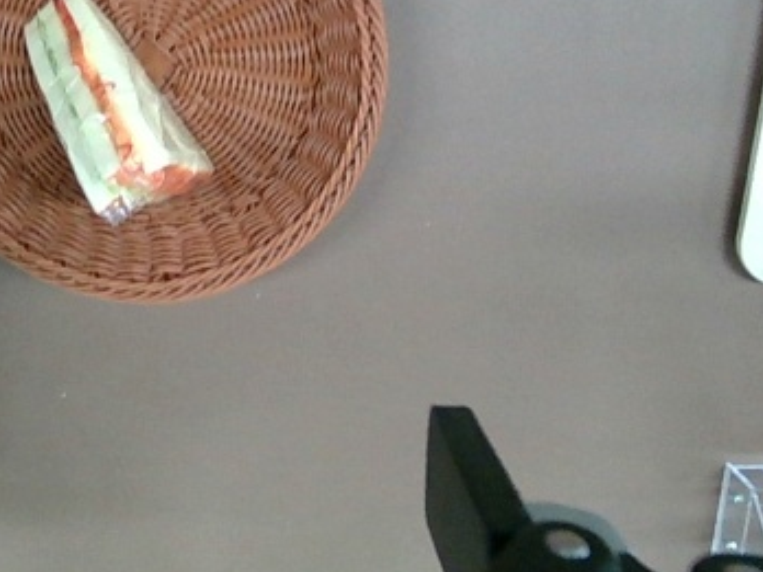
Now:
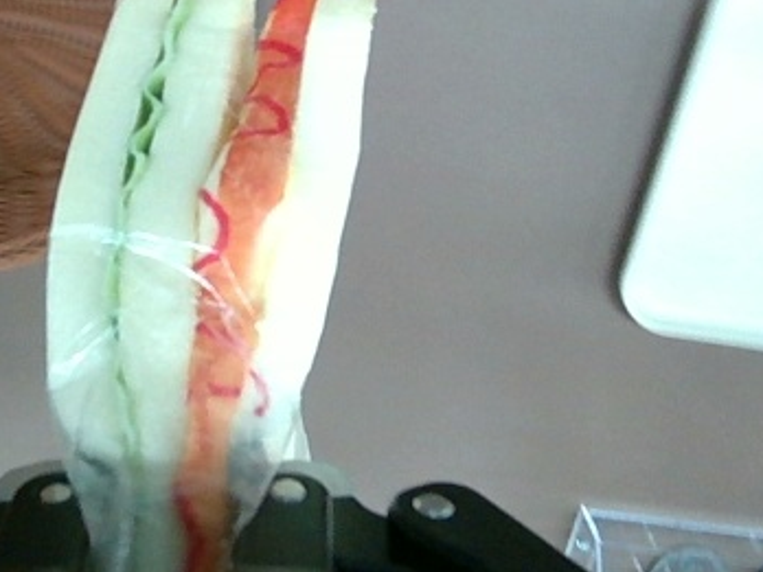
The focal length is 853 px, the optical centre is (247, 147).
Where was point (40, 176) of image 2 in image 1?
[237, 209]
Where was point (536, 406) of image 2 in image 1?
[676, 371]
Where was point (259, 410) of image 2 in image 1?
moved
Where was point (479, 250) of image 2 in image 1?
[612, 233]
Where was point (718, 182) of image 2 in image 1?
out of view
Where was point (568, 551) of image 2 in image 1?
[721, 508]
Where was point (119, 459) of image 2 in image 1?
moved
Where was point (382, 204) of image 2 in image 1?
[527, 202]
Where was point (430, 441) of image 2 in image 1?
[587, 417]
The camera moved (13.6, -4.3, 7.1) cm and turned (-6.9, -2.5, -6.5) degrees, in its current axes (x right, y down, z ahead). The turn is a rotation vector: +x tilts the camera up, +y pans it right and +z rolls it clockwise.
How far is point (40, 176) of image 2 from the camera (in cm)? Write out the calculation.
Match in image 1: (237, 209)
Lens distortion: small
Corrected for the turn = (237, 209) rotated by (6.9, 2.5, 6.5) degrees = (273, 107)
Disparity in x = 273 - 40 = 233 px
Pixels from centre = 273 - 247 = 26 px
Depth = (focal length · move right - pixels from centre · move ahead) / disparity = (853 · 13.6 - 26 · 7.1) / 233 = (11600.8 - 184.6) / 233 = 11416.2 / 233 = 49.0 cm
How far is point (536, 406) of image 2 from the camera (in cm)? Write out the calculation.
Match in image 1: (676, 371)
Lens distortion: small
Corrected for the turn = (676, 371) rotated by (6.9, 2.5, 6.5) degrees = (689, 316)
Disparity in x = 689 - 536 = 153 px
Pixels from centre = 689 - 247 = 442 px
Depth = (focal length · move right - pixels from centre · move ahead) / disparity = (853 · 13.6 - 442 · 7.1) / 153 = (11600.8 - 3138.2) / 153 = 8462.6 / 153 = 55.3 cm
